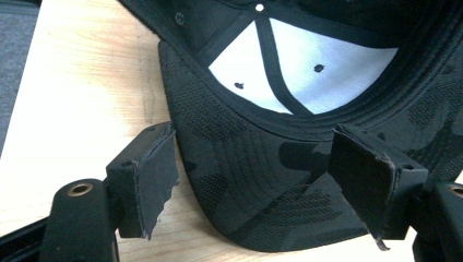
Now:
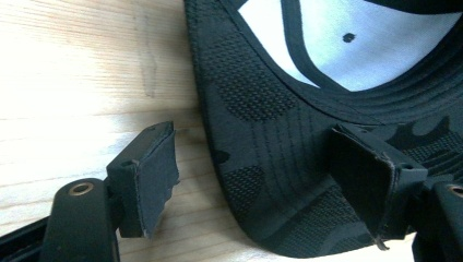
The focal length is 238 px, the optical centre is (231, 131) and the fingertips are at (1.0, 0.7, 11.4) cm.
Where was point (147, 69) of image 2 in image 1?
[148, 101]
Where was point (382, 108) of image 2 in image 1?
[327, 128]
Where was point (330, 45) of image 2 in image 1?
[303, 75]
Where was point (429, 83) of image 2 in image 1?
[369, 107]
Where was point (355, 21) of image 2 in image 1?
[324, 54]
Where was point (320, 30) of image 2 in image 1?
[295, 62]
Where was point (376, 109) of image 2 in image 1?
[321, 129]
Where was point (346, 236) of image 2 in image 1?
[305, 235]
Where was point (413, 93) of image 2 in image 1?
[355, 115]
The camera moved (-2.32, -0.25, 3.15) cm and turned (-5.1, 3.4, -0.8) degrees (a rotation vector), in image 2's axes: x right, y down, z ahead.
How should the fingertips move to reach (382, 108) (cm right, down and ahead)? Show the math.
In image 1: (327, 128)
Lens distortion: small
Corrected for the turn = (327, 128) rotated by (5.1, -3.4, 0.8) degrees = (312, 108)
Parallax in x = 312 - 382 = -70 px
Pixels from centre = 312 - 231 = 81 px
Depth = (focal length * move right - pixels from centre * move ahead) / parallax = (238 * (-2.32) - 81 * 3.15) / (-70) = (-552.16 - 255.15) / (-70) = -807.31 / (-70) = 11.5 cm
Right of the camera = (x - centre x) * depth / focal length = (382 - 231) * 11.5 / 238 = 7.3 cm
Down from the camera = (y - centre y) * depth / focal length = (108 - 131) * 11.5 / 238 = -1.1 cm
From the fingertips = (right, down, depth) - fingertips = (7.3, -1.1, 11.5) - (1.0, 0.7, 11.4) = (6.3, -1.8, 0.1) cm
Between the fingers? no
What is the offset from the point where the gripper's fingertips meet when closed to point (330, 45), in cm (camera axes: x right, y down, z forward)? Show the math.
In image 1: (303, 75)
Lens distortion: small
Corrected for the turn = (303, 75) rotated by (5.1, -3.4, 0.8) degrees = (290, 54)
Parallax in x = 290 - 330 = -40 px
Pixels from centre = 290 - 231 = 59 px
Depth = (focal length * move right - pixels from centre * move ahead) / parallax = (238 * (-2.32) - 59 * 3.15) / (-40) = (-552.16 - 185.85) / (-40) = -738.01 / (-40) = 18.5 cm
Right of the camera = (x - centre x) * depth / focal length = (330 - 231) * 18.5 / 238 = 7.7 cm
Down from the camera = (y - centre y) * depth / focal length = (45 - 131) * 18.5 / 238 = -6.7 cm
From the fingertips = (right, down, depth) - fingertips = (7.7, -6.7, 18.5) - (1.0, 0.7, 11.4) = (6.7, -7.4, 7.1) cm
Between the fingers? no
